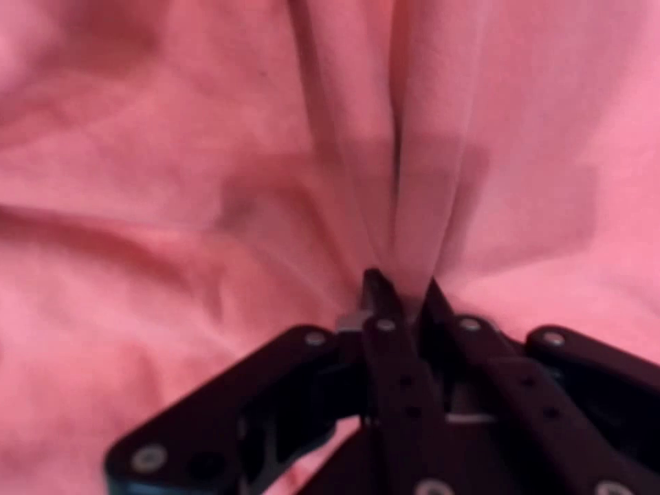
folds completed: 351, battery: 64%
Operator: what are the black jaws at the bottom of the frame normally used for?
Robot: gripping and picking things up
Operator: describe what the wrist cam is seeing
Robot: A black gripper with visible screws is pinching a bunched-up section of pink cloth that fills the rest of the view.
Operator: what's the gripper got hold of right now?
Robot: a fold of pink fabric
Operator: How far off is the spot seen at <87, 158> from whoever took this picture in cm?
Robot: roughly 17.0 cm
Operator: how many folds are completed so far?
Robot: 351 folds have been completed.
